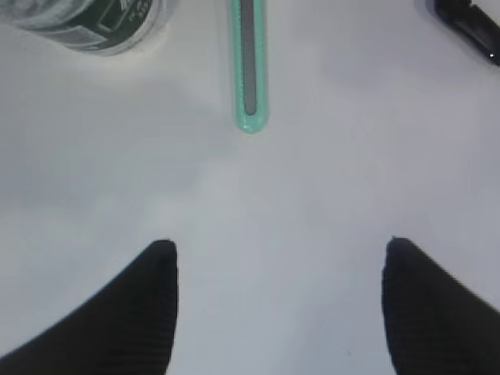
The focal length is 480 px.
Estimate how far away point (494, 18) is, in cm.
25.1
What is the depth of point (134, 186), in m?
0.257
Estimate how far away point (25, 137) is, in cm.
25.8
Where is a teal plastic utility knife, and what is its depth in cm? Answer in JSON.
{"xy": [245, 88], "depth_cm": 25.2}
